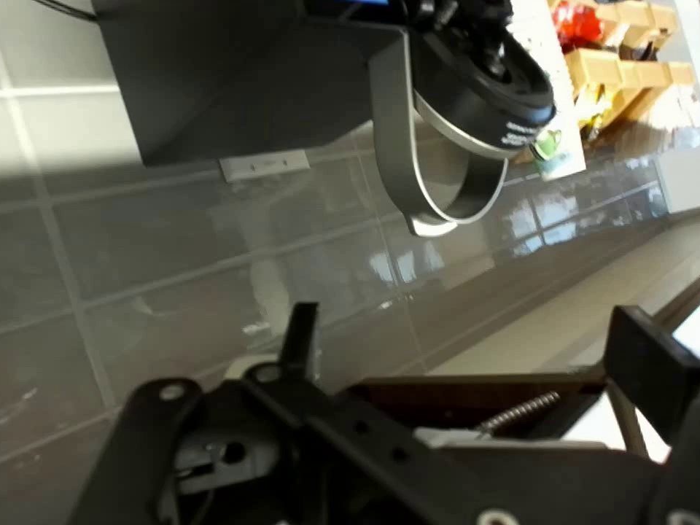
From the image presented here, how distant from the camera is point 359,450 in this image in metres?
0.085

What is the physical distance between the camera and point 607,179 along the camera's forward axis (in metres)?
1.355

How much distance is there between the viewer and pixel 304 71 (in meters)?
0.343

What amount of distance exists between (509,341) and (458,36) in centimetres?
56.2

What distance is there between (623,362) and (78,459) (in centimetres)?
49.5

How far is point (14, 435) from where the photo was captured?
0.463 m

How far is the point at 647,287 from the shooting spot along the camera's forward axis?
78.5 cm

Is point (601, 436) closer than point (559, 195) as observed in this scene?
Yes

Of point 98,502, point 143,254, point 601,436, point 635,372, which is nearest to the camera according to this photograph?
point 98,502

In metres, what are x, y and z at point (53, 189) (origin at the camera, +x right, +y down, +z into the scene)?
(-0.279, -0.068, 0.510)

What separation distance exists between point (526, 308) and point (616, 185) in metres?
0.599

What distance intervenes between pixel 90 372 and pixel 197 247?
0.168 meters

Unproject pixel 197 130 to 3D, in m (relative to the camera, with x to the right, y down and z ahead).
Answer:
(-0.111, -0.096, 0.391)

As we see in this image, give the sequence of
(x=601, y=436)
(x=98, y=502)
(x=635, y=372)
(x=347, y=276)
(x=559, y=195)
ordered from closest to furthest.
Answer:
(x=98, y=502)
(x=635, y=372)
(x=601, y=436)
(x=347, y=276)
(x=559, y=195)

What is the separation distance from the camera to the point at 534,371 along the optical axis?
0.570m

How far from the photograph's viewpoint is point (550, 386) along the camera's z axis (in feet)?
1.552

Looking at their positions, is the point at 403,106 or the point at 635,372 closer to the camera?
the point at 635,372

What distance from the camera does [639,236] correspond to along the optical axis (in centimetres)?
138.1

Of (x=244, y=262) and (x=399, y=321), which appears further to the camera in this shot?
(x=399, y=321)

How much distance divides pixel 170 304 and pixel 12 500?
0.705ft

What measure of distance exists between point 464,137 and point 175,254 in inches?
14.27

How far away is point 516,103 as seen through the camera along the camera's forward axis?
0.326 meters

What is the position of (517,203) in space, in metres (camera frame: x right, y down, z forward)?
(0.332, -0.118, 1.056)
